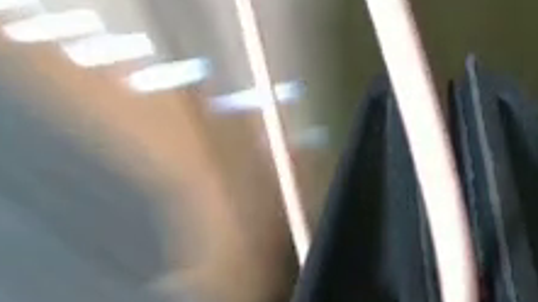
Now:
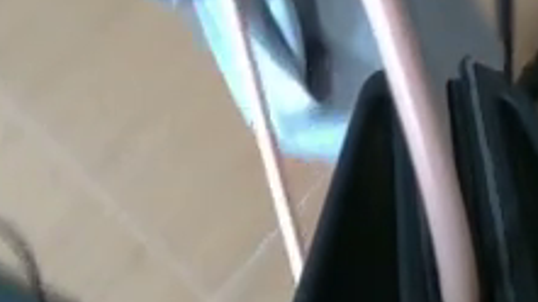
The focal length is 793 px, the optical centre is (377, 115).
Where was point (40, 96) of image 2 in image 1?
out of view
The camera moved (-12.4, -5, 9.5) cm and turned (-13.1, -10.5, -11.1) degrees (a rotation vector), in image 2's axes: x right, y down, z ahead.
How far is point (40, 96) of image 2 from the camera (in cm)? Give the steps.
Same point in image 1: out of view, so can't triangulate
Depth ≈ 136.7 cm
